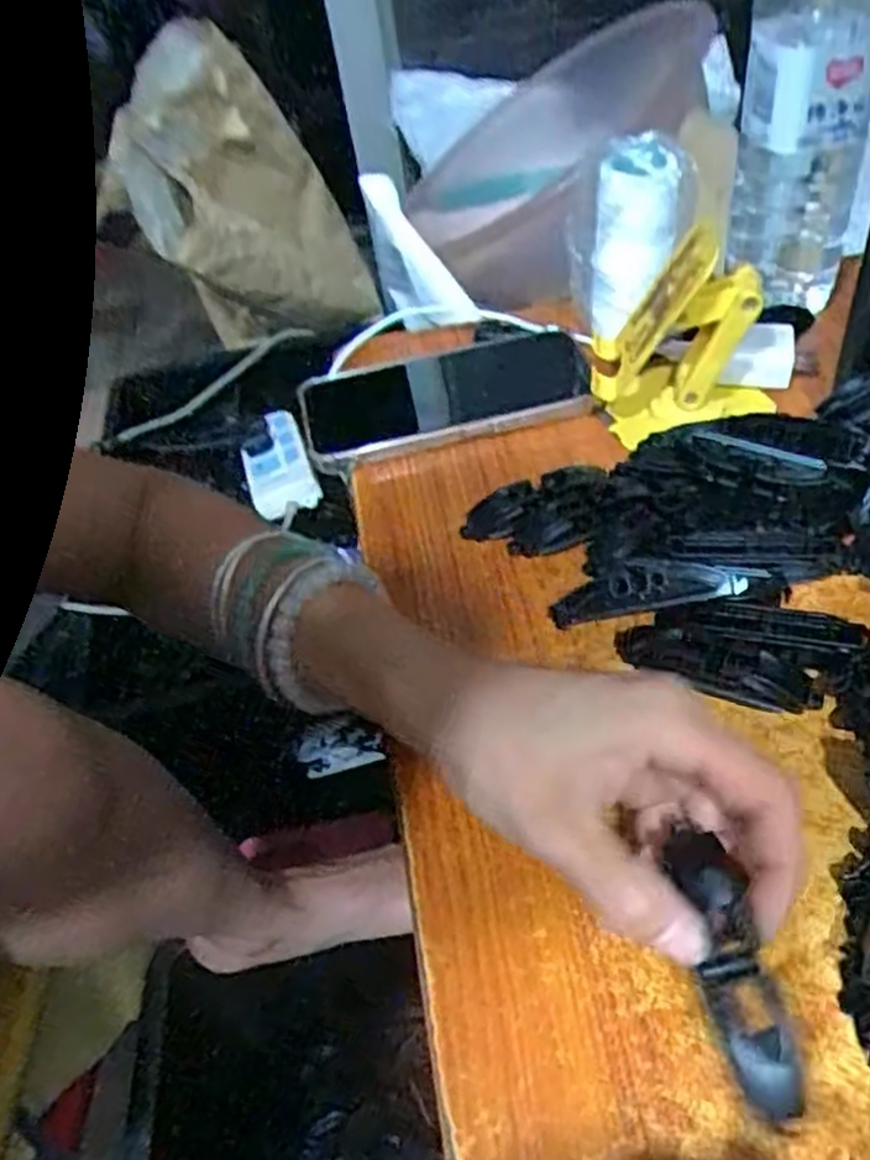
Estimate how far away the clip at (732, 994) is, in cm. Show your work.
Edges: (688, 825), (783, 1126)
Actual span ≈ 8.5 cm
Span in pixels = √((783 − 688)² + (1126 − 825)²) = 316 px
Focal length ≈ 850 px
Depth = focal length × actual span ÷ span in pixels = 850 × 8.5 ÷ 316 = 22.9 cm
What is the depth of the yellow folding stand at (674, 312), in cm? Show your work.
Edges: (696, 226), (696, 423)
Actual span ≈ 10.5 cm
Span in pixels = 423 − 226 = 197 px
Depth = focal length × actual span ÷ span in pixels = 850 × 10.5 ÷ 197 = 45.3 cm
